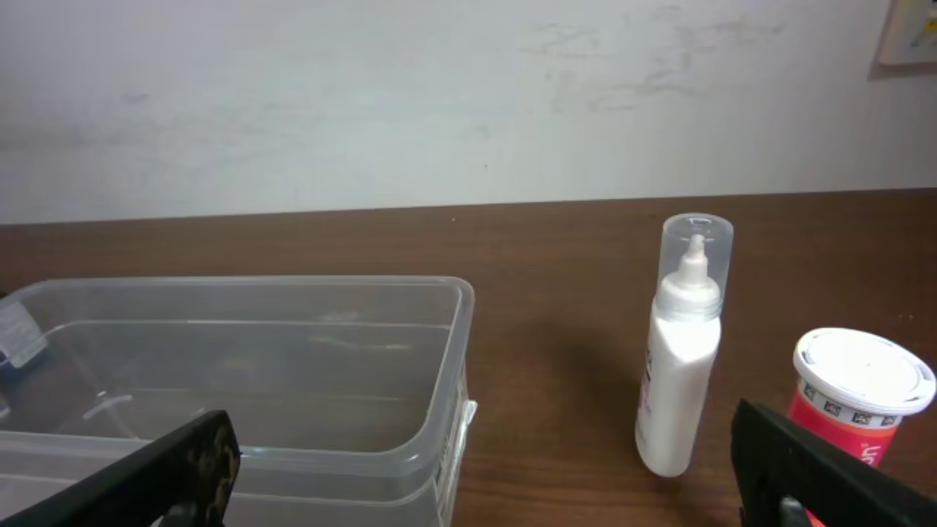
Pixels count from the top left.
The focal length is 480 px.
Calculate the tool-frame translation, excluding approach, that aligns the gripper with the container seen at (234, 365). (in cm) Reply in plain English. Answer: To line the gripper up with the container seen at (234, 365) in its own frame, it should move 16.4 centimetres to the left and 13.5 centimetres down.
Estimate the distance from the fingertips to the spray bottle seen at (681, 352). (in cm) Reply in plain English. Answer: Distance from the claw tips to the spray bottle seen at (681, 352) is estimated at 16.1 centimetres.
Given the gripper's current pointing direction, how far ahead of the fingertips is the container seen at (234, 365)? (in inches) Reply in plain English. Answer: The axial distance from the jaws to the container seen at (234, 365) is 7.9 inches.
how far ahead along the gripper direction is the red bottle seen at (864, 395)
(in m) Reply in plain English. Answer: In the pointing direction, the distance still to close between the jaws and the red bottle seen at (864, 395) is 0.066 metres.
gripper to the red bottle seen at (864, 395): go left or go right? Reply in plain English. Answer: To bring the tool in line with the red bottle seen at (864, 395), nudge it right.
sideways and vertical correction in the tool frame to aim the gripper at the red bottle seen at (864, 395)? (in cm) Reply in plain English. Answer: The alignment correction needed for the red bottle seen at (864, 395) in gripper coordinates is 14.7 centimetres to the right and 4.6 centimetres down.
